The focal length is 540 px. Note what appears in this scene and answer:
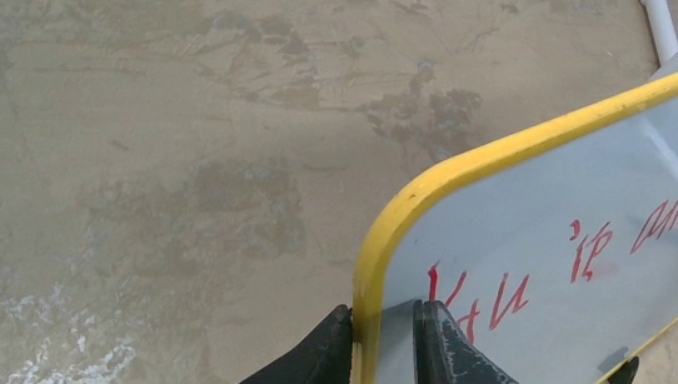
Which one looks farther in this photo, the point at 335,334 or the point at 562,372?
the point at 562,372

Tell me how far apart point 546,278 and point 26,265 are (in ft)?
1.012

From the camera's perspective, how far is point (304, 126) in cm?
44.9

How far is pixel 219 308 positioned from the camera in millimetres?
362

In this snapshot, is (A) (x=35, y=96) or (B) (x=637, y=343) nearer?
(B) (x=637, y=343)

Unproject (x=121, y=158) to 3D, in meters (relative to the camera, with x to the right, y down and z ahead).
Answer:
(-0.148, -0.023, 0.399)

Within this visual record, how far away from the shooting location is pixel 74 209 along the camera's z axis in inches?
14.73

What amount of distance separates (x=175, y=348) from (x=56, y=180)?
0.449 ft

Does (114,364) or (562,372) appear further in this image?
(114,364)

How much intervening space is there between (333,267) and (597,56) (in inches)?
16.72

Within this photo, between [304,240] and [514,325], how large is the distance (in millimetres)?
220

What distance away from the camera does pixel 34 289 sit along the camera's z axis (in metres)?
0.345

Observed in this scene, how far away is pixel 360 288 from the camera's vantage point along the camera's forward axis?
131mm

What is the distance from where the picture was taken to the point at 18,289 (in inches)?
13.51

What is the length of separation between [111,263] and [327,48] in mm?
257

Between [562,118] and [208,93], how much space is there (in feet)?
1.132

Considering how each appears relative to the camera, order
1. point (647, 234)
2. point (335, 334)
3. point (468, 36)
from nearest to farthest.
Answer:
point (335, 334)
point (647, 234)
point (468, 36)

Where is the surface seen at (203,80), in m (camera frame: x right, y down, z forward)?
(-0.104, -0.087, 0.447)

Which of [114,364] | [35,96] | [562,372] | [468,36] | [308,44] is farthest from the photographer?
[468,36]

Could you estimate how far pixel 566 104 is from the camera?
1.790 ft

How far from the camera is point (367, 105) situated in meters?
0.475

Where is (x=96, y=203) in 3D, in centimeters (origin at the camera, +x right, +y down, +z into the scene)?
(-15.7, 0.8, 37.9)

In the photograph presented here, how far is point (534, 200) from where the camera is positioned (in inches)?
5.94
